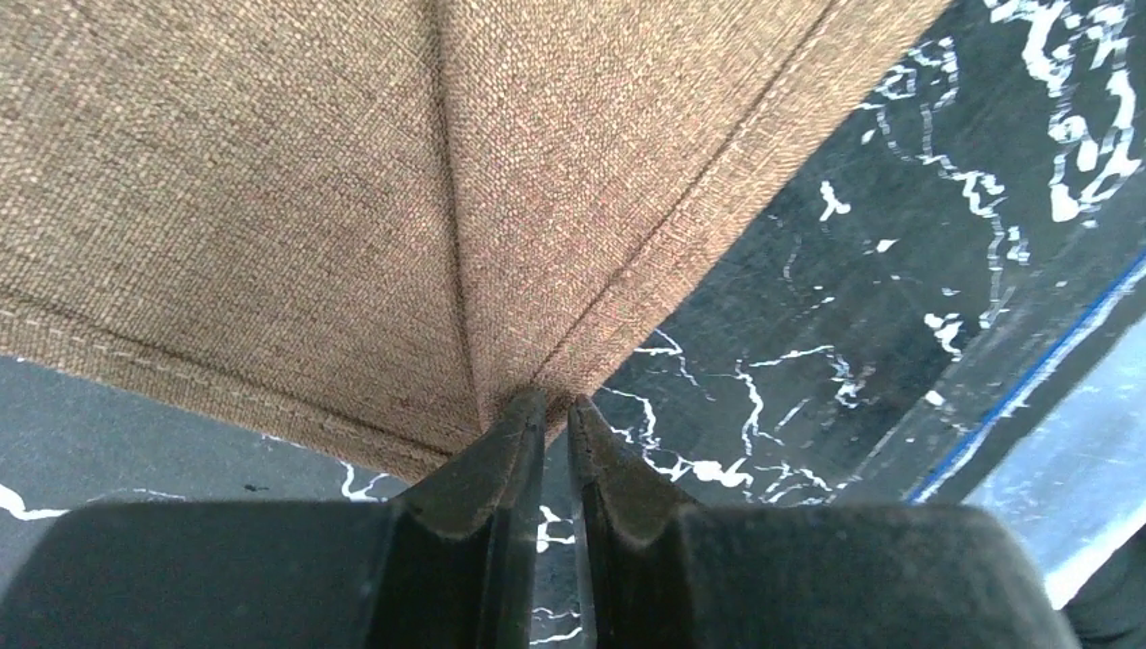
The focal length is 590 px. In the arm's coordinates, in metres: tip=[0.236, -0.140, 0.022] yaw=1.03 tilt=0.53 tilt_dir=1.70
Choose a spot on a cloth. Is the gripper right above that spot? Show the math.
Cloth: pixel (368, 210)
Spot straight below the gripper: (548, 393)
Offset right in the image ≈ -0.036 m
Offset up in the image ≈ 0.053 m
Image right, in the arm's axes = (cos(yaw), sin(yaw)) = (cos(1.03), sin(1.03)) = (0.515, 0.857)
Image up, in the arm's axes = (-sin(yaw), cos(yaw)) = (-0.857, 0.515)
Move = offset right × image right + offset up × image up = -0.036 × (0.515, 0.857) + 0.053 × (-0.857, 0.515) = (-0.064, -0.004) m
Target = tip + move = (0.236, -0.140) + (-0.064, -0.004) = (0.172, -0.144) m
Distance to move = √((-0.064)² + (-0.004)²) = 0.064 m
Lined up (within 0.02 m)? 0.064 ≥ 0.02, so no
